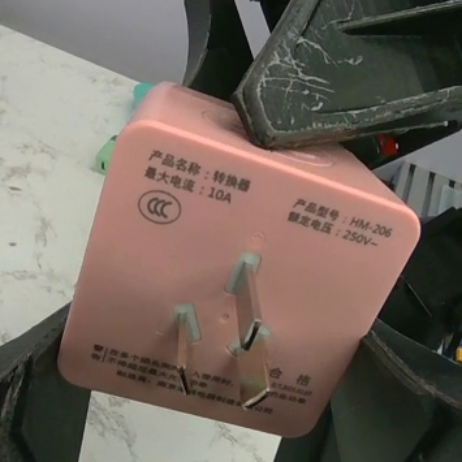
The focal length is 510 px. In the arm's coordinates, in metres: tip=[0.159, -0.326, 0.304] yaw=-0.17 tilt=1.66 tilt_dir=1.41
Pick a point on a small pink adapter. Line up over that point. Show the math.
Small pink adapter: at (244, 263)
Where the gripper would land: (210, 306)
Gap right in the picture ≈ -0.002 m
Gap up in the picture ≈ -0.025 m, ignoring height (the point only appears above the landing spot because of the viewpoint)
Picture right, in the arm's axes = (cos(yaw), sin(yaw)) = (cos(-0.17), sin(-0.17)) = (0.986, -0.169)
Picture up, in the arm's axes = (-sin(yaw), cos(yaw)) = (0.169, 0.986)
Move = gap right × picture right + gap up × picture up = -0.002 × (0.986, -0.169) + (-0.025) × (0.169, 0.986) = (-0.006, -0.024) m
Target = tip + move = (0.159, -0.326) + (-0.006, -0.024) = (0.153, -0.350) m
Distance to move = √((-0.006)² + (-0.024)²) = 0.025 m
Lined up before moving (within 0.02 m)? 0.025 ≥ 0.02, so no
